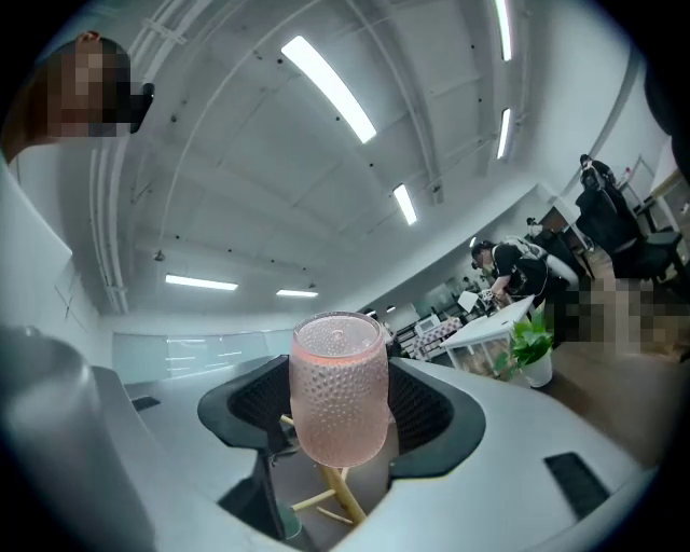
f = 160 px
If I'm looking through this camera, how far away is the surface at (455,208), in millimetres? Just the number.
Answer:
3603
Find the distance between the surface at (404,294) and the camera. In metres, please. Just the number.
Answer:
5.783
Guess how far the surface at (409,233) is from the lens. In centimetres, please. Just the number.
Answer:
422.9
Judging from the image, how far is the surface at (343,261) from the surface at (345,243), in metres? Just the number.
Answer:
0.881
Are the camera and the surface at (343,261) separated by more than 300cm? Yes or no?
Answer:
Yes
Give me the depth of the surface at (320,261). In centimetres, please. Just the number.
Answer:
462.8
